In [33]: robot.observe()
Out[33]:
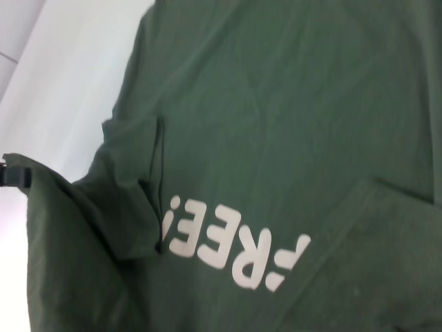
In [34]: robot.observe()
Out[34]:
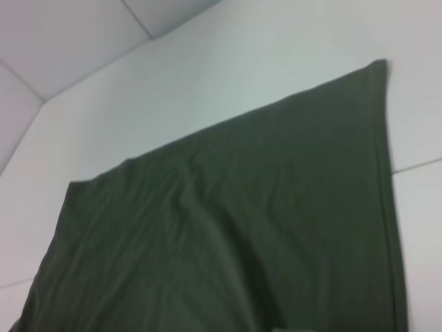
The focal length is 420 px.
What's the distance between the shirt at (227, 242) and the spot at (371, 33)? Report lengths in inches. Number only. 12.3
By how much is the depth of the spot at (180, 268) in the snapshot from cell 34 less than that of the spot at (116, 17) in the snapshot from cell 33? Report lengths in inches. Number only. 7.9
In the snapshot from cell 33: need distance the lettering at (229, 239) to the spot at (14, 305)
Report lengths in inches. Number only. 14.6
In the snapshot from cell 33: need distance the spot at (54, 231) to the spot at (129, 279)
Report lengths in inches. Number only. 3.7
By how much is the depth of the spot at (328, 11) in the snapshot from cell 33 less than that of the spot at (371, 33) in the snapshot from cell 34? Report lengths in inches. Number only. 5.2
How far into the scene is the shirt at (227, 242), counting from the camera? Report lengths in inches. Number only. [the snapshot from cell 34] 16.8
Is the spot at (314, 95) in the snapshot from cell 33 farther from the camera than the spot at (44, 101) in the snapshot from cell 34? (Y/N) N
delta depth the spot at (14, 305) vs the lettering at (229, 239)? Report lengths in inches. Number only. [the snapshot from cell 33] 7.7
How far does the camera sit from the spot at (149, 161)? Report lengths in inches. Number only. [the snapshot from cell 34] 24.5
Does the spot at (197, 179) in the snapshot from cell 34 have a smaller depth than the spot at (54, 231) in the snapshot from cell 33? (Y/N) N
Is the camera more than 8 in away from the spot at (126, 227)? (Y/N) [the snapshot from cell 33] Y
